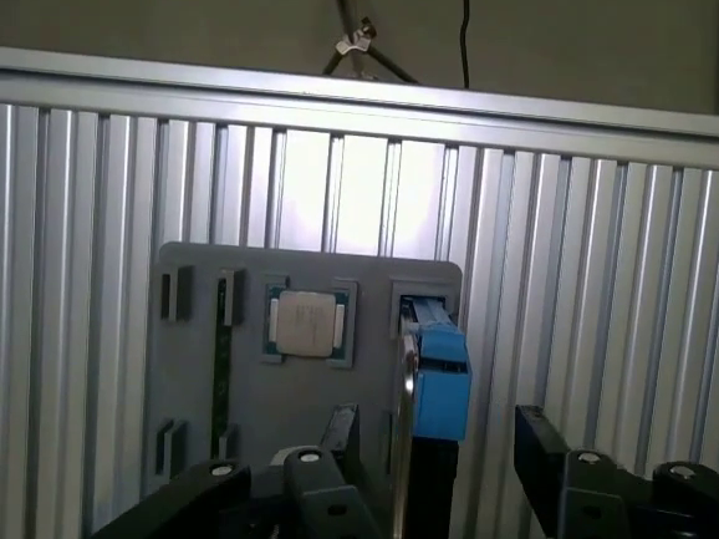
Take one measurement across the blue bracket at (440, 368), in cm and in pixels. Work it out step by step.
Real size ≈ 2.0 cm
Edge pixels: (418, 369), (469, 368)
Size in pixels = √((469 − 418)² + (369 − 368)²) = 51 px
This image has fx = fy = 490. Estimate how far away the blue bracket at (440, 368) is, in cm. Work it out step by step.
Distance = focal length × real size ÷ size in pixels = 490 × 2.0 ÷ 51 = 19.2 cm
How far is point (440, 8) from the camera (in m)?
1.081
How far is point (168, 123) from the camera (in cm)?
33.4
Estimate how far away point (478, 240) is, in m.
0.340
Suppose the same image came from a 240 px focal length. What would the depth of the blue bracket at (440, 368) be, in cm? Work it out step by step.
Distance = focal length × real size ÷ size in pixels = 240 × 2.0 ÷ 51 = 9.4 cm
